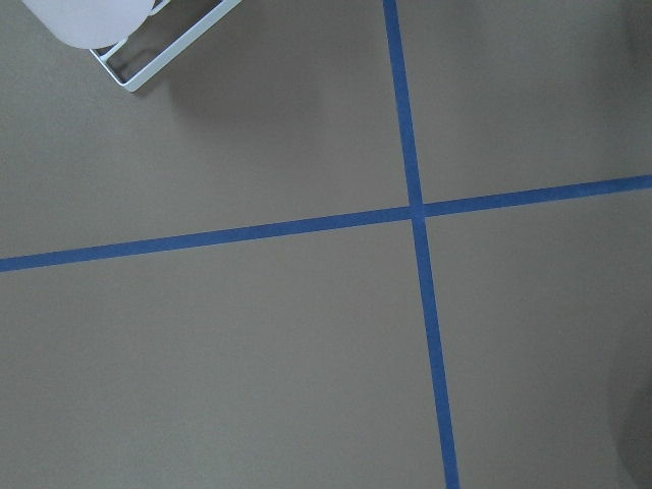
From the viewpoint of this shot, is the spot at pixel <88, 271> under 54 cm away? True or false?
True.
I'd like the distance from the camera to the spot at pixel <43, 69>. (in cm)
Around 36.4 cm.
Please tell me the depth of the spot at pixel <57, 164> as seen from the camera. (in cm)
Around 36.3 cm.
